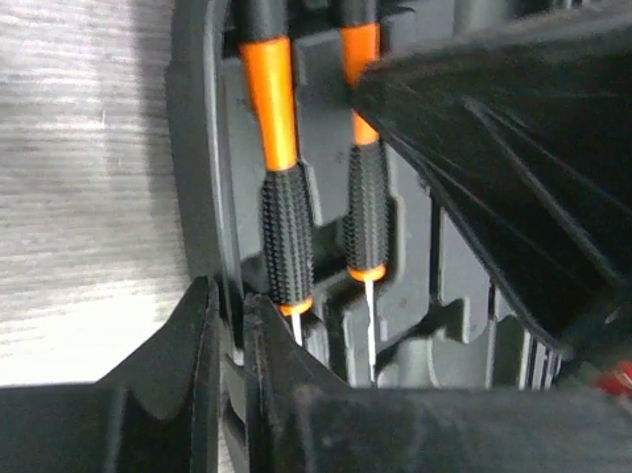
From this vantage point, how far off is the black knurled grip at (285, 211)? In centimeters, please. 14.9 centimeters.
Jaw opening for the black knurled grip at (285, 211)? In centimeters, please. 1.2 centimeters.
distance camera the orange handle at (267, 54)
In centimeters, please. 13.0 centimeters.
